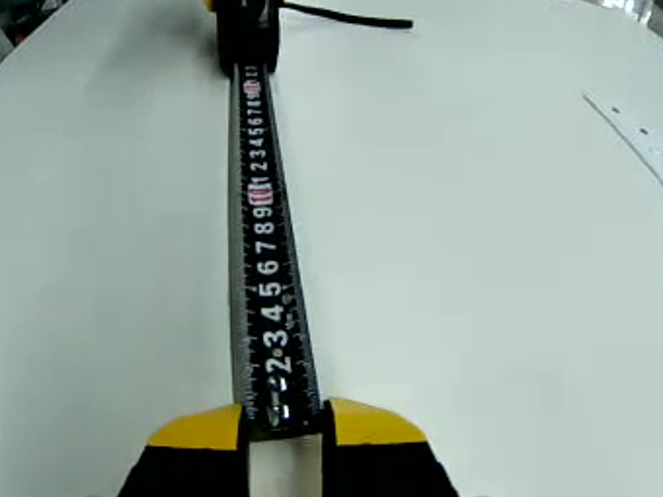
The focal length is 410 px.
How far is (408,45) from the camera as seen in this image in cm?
33.3

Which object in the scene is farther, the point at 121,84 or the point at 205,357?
the point at 121,84

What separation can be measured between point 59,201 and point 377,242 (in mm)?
167

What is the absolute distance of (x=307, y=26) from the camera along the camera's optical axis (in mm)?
345

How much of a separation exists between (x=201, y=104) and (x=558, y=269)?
233mm

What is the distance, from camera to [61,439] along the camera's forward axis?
0.376 ft

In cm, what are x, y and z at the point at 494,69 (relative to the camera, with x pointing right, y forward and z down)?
(14.7, 32.0, -15.4)

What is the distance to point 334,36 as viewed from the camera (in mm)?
334

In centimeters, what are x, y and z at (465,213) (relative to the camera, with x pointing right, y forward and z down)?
(6.8, 20.2, -1.7)

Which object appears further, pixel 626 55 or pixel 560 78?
pixel 626 55

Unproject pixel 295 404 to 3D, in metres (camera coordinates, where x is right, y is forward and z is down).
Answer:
(-0.010, 0.123, 0.049)

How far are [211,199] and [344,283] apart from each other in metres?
0.08

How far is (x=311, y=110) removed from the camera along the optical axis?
25.1 cm

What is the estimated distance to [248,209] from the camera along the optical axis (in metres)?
0.17

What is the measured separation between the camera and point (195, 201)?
0.633 feet

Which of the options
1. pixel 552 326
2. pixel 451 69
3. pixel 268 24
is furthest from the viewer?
pixel 451 69

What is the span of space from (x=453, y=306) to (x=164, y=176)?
0.512 ft

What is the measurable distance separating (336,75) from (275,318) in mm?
209

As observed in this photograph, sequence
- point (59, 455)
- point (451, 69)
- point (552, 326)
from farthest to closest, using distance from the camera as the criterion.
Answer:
point (451, 69), point (552, 326), point (59, 455)

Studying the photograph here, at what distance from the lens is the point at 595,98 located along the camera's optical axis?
317 millimetres

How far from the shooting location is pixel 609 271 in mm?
185

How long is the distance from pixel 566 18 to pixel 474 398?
63.3 centimetres

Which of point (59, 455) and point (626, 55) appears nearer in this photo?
point (59, 455)
